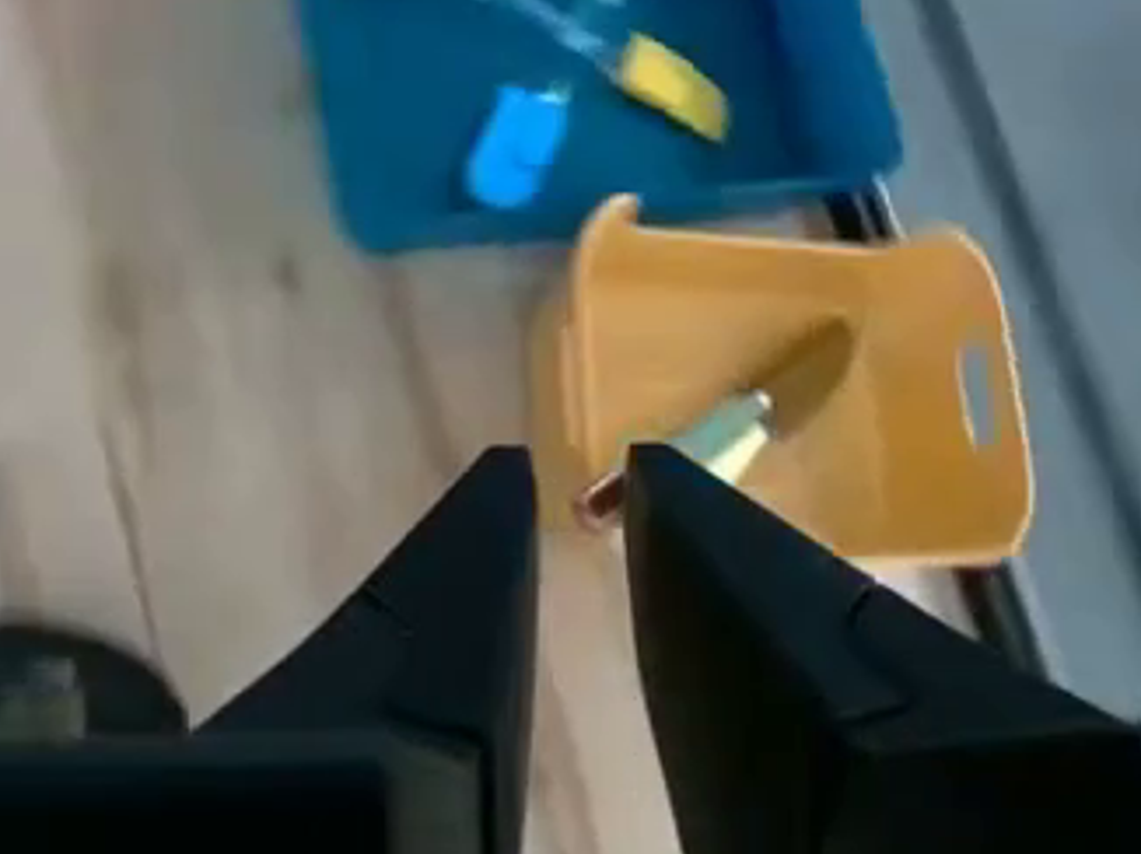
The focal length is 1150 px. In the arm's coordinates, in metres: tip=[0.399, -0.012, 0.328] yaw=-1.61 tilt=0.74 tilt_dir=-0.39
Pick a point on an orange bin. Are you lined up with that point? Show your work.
Orange bin: at (673, 316)
Going straight down, the gripper lands at: (240, 644)
Gap right in the picture ≈ 0.182 m
Gap up in the picture ≈ 0.144 m
Picture right, in the arm's axes = (cos(yaw), sin(yaw)) = (cos(-1.61), sin(-1.61)) = (-0.039, -0.999)
Picture up, in the arm's axes = (-sin(yaw), cos(yaw)) = (0.999, -0.039)
Move = gap right * picture right + gap up * picture up = 0.182 * (-0.039, -0.999) + 0.144 * (0.999, -0.039) = (0.137, -0.187) m
Goal = tip + move = (0.399, -0.012) + (0.137, -0.187) = (0.536, -0.199) m
Distance to move = sqrt(0.137^2 + (-0.187)^2) = 0.232 m
Lined up (within 0.02 m)? 0.232 >= 0.02, so no
